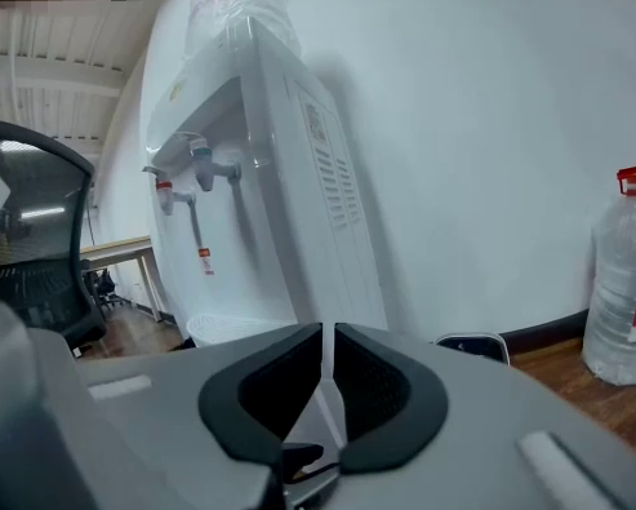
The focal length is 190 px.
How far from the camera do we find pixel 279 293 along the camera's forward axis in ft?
0.729

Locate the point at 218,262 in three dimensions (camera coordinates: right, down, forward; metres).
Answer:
(-0.144, 0.013, 0.271)

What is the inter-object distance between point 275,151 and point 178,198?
194 millimetres

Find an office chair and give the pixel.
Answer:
(38, 242)

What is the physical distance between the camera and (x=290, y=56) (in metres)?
0.201

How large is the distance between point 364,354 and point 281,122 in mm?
200

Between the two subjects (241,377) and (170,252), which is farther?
(170,252)

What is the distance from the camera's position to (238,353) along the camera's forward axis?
76 millimetres

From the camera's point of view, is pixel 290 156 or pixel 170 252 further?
pixel 170 252

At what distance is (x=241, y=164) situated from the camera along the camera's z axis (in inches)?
8.15

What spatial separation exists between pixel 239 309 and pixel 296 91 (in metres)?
0.310

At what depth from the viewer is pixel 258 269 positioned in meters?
0.231

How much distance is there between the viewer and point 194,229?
282mm

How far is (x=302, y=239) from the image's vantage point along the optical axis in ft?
0.568

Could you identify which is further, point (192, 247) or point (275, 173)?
point (192, 247)

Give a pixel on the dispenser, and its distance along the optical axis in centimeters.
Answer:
[268, 162], 16.1 centimeters

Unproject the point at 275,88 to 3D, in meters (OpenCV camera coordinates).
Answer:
(-0.048, -0.169, 0.157)

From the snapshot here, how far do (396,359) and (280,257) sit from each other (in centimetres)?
13.5

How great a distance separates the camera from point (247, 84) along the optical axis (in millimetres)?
149
